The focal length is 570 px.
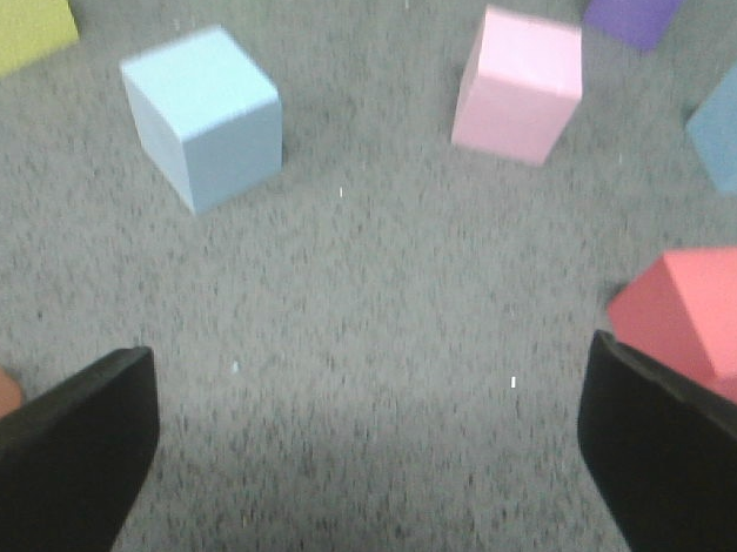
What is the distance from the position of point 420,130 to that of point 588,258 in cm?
13.5

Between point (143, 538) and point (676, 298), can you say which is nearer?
point (143, 538)

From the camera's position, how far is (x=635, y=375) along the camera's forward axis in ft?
0.279

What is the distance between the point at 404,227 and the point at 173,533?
0.196 meters

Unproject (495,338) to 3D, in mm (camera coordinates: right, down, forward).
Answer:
(69, 34, 314)

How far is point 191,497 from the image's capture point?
0.841ft

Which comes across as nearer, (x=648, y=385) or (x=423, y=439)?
(x=648, y=385)

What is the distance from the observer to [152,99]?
28.5 centimetres

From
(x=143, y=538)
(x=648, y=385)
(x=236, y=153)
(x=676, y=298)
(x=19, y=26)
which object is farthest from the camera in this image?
(x=19, y=26)

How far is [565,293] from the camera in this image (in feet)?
1.097

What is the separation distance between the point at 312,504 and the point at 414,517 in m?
0.046

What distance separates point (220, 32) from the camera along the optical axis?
31.6cm

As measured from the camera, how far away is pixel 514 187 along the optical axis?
0.369 m

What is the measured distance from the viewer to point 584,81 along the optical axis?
43.0 centimetres

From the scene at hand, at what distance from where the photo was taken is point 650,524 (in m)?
0.082

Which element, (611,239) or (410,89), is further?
(410,89)

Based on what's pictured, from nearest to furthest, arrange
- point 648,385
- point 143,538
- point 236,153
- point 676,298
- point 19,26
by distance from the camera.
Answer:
point 648,385 → point 143,538 → point 676,298 → point 236,153 → point 19,26

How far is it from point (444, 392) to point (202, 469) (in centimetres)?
12.0

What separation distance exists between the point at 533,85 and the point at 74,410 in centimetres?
31.5

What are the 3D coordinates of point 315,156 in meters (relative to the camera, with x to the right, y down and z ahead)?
(-0.033, -0.075, 0.361)

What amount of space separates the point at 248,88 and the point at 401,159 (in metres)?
0.112

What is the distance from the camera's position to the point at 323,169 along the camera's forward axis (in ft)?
1.169

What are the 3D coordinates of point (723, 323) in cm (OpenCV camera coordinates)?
(16.1, 2.1, 26.5)
